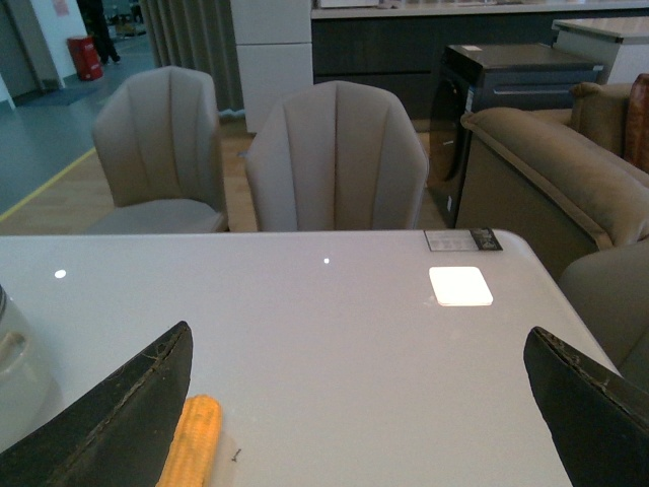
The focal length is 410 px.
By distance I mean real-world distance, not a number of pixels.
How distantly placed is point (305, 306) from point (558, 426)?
559 mm

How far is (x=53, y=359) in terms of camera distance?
0.54m

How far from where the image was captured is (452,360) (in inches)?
21.22

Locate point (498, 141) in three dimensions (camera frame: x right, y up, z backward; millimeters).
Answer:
(647, 398, -1497)

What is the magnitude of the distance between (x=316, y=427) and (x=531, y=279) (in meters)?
0.45

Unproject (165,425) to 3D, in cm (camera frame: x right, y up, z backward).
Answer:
(-3.4, -3.8, -8.6)

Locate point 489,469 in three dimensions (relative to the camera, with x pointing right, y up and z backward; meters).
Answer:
(0.171, -0.229, -0.415)

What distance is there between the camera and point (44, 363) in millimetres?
469

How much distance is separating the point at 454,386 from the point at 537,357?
0.45m

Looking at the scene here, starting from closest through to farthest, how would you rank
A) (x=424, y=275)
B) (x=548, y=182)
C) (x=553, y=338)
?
(x=553, y=338), (x=424, y=275), (x=548, y=182)

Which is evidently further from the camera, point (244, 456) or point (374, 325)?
point (374, 325)

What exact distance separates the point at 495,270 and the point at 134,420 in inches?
28.18

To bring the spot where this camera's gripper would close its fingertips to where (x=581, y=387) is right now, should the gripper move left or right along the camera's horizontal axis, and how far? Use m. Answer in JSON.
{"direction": "right", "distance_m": 0.043}

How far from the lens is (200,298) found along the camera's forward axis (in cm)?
65.6

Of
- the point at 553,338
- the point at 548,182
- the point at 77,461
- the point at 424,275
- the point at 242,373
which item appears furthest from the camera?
the point at 548,182

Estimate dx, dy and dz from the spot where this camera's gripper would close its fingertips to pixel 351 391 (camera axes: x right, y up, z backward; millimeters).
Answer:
(25, -154, -397)

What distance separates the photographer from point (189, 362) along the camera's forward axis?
3.88 inches

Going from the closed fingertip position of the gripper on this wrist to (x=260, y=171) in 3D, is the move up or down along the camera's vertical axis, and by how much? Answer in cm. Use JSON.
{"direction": "up", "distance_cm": 21.0}

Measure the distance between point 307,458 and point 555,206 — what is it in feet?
3.55

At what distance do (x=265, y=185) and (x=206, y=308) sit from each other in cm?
45.1

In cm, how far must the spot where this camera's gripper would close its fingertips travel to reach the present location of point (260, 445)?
38.9

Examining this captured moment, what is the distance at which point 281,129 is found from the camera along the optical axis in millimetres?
1009

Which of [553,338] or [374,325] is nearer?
[553,338]

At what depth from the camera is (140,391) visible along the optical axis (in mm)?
75

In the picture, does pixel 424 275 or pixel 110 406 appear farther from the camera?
pixel 424 275

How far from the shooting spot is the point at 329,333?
58.5cm

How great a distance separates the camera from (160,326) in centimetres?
60.3
